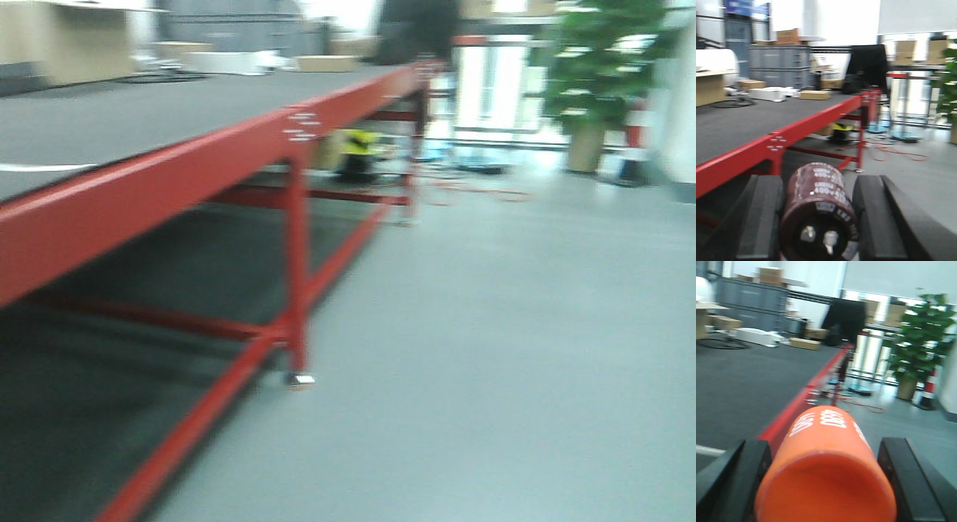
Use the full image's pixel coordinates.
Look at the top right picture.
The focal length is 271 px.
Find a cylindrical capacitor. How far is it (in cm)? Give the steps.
Pixel: (818, 198)
Opposite edges: (783, 211), (854, 211)
Span in the image = 854 - 783 = 71 px
Actual span ≈ 2.6 cm
Depth = focal length × actual span / span in the image = 271 × 2.6 / 71 = 9.9 cm
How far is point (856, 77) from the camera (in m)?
2.47
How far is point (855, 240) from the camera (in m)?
0.10
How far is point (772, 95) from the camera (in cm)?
213.1
